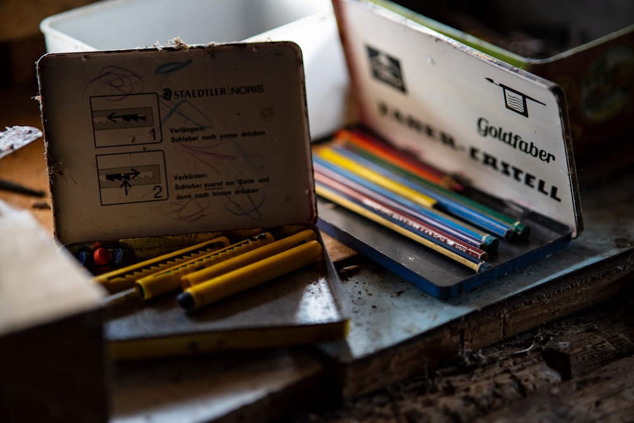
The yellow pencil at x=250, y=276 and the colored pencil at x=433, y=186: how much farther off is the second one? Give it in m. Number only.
0.12

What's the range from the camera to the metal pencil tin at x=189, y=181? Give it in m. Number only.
0.61

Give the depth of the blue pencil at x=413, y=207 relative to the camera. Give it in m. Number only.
0.68

